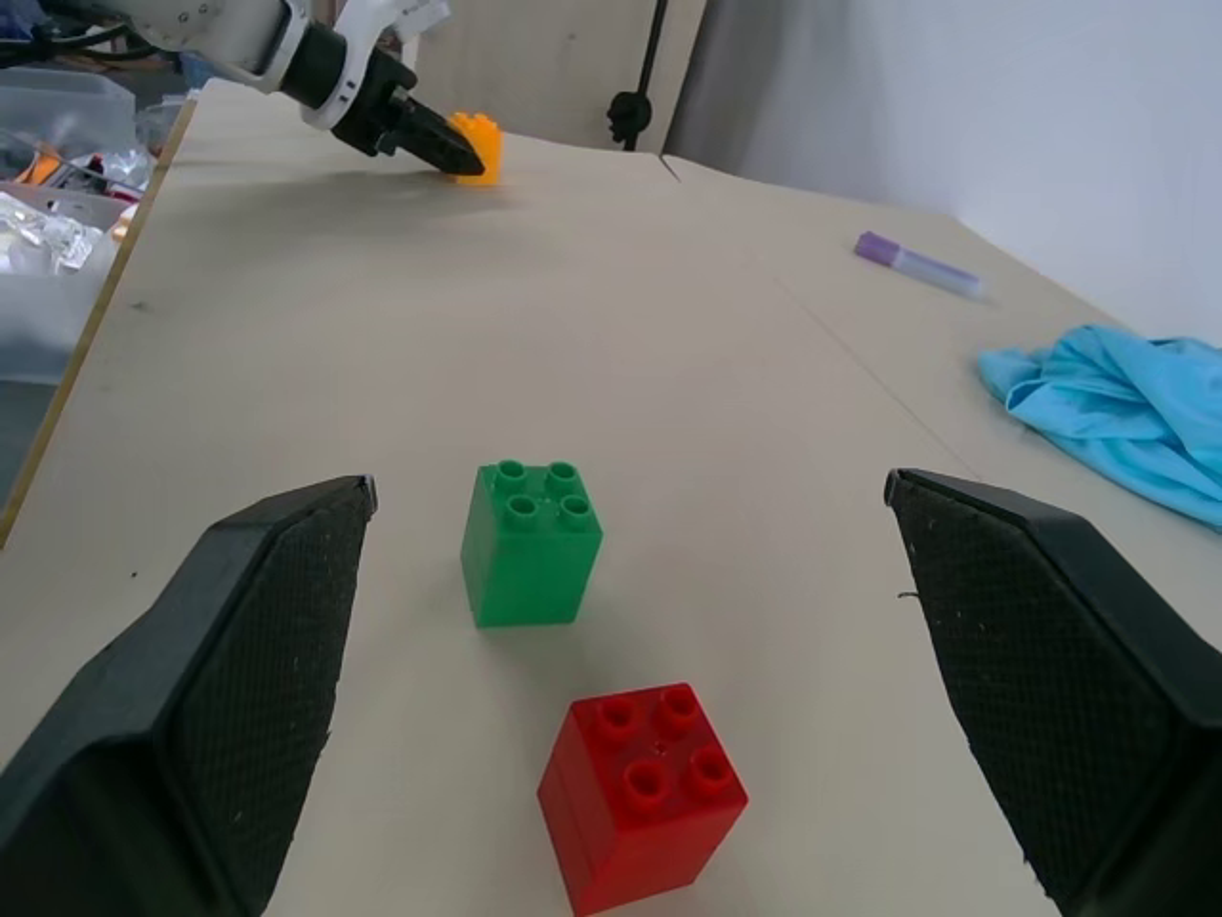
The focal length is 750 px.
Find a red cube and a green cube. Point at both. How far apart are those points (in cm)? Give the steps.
Red cube: at (642, 791), depth ≈ 15.5 cm
Green cube: at (529, 543), depth ≈ 20.9 cm
Gap in the image plane ≈ 5.4 cm
Depth gap = 20.9 - 15.5 = 5.4 cm
Straight-line distance = √(gap in the image plane² + depth gap²) = √(5.4² + 5.4²) = 7.6 cm
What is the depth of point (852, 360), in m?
0.469
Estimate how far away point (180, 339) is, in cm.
30.4
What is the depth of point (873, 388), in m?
0.442
